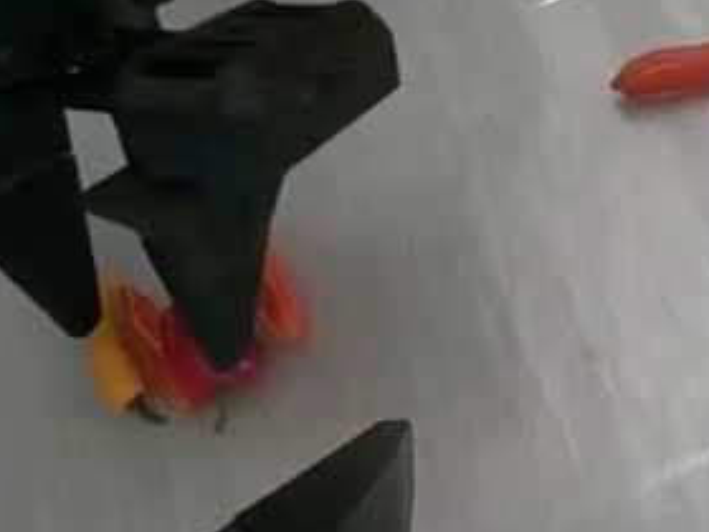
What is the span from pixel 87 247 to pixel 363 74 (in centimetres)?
14.0

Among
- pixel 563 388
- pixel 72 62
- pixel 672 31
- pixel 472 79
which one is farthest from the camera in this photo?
pixel 472 79

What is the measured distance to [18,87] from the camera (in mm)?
202

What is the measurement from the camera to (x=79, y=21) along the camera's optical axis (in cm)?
19.9

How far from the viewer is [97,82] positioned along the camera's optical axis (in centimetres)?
20.2

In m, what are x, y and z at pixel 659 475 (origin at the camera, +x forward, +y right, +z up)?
(0.216, 0.084, -0.058)

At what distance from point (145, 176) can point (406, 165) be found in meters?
0.12

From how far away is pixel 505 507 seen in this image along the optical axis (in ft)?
0.76

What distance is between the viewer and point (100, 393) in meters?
0.30

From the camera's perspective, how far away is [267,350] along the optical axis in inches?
11.14

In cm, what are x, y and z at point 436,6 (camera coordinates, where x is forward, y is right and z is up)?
(30.9, 3.1, 9.6)

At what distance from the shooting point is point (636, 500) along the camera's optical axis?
21.6 cm

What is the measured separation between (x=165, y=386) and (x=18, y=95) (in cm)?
11.0

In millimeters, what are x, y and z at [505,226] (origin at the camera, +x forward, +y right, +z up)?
(264, 49, 13)

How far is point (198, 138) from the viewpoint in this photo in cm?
16.2

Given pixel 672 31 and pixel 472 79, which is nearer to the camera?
pixel 672 31

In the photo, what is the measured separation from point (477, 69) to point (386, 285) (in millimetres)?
84

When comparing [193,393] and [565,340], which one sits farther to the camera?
[193,393]

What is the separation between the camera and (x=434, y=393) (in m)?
0.25

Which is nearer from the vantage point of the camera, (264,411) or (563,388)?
(563,388)

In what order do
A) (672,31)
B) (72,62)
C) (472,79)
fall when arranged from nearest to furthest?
(72,62)
(672,31)
(472,79)
